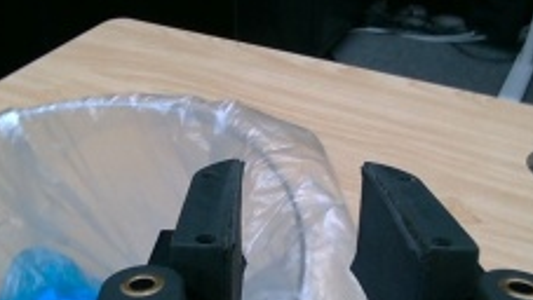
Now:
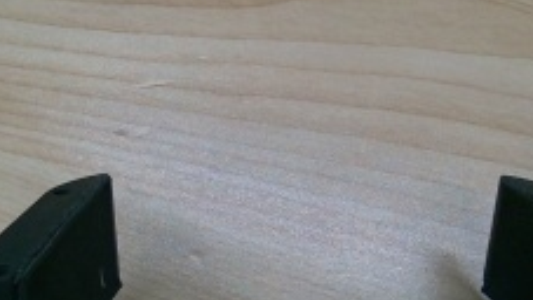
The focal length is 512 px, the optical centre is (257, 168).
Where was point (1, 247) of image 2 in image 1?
on the gripper
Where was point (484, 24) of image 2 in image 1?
out of view
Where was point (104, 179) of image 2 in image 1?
on the gripper
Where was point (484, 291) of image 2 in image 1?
on the gripper
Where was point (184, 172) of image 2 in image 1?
out of view
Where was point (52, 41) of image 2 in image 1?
out of view
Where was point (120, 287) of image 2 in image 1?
on the gripper
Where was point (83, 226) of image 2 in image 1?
on the gripper
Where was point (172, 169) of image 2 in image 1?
out of view
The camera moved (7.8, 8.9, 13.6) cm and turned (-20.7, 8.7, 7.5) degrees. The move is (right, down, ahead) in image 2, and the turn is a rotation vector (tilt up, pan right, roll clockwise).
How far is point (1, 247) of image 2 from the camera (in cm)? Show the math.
Match in image 1: it moves with the camera, so can't triangulate
Depth ≈ 6.5 cm
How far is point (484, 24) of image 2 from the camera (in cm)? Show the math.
Match in image 1: out of view, so can't triangulate
Depth ≈ 14.0 cm
